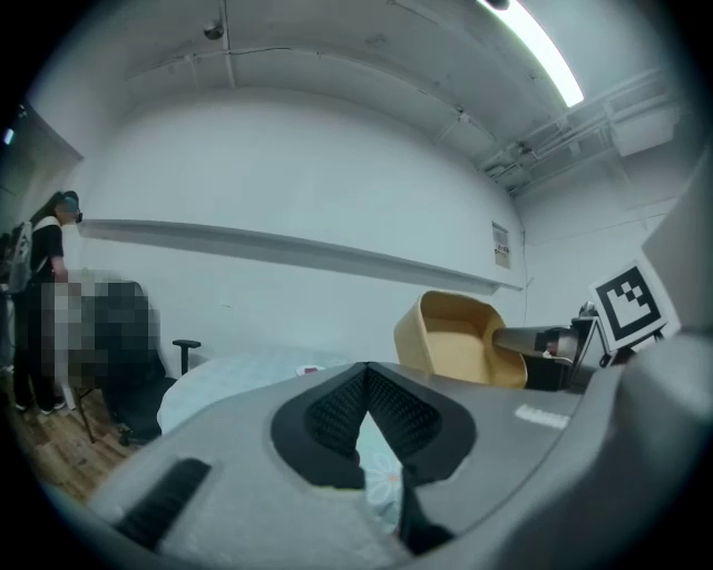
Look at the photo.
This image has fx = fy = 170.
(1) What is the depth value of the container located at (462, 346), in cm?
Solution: 18.2 cm
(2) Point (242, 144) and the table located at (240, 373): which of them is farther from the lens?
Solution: point (242, 144)
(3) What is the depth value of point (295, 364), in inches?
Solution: 34.5 in
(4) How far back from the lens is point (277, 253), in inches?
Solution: 46.0 in
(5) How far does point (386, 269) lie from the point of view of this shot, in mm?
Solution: 1433 mm
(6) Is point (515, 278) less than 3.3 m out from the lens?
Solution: yes
